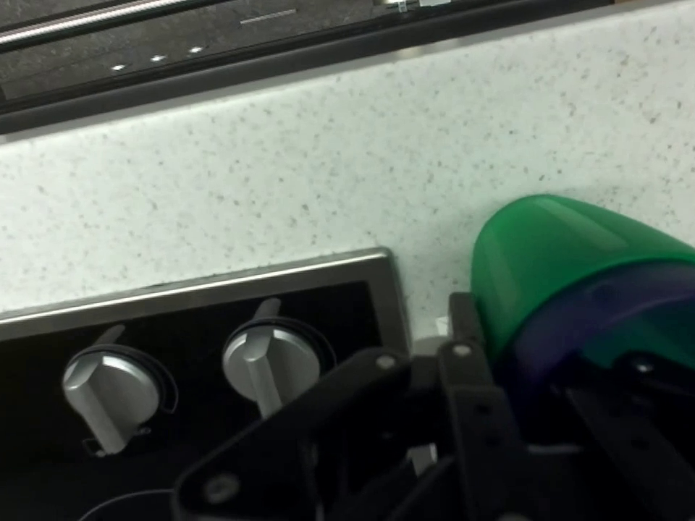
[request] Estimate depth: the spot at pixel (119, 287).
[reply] Roughly 23.1cm from the viewpoint.
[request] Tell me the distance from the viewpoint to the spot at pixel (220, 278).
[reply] 22.2cm or so.
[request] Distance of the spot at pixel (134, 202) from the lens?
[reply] The depth is 21.1cm.
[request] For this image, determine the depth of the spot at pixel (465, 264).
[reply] 21.3cm.
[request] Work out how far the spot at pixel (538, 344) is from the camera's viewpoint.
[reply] The depth is 12.2cm.
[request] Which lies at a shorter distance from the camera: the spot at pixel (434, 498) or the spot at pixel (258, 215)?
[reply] Pretty sure it's the spot at pixel (434, 498).
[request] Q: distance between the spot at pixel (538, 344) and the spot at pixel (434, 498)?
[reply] About 5.2cm, straight-line.
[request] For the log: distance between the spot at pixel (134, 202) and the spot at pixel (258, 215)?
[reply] Estimated: 4.8cm.
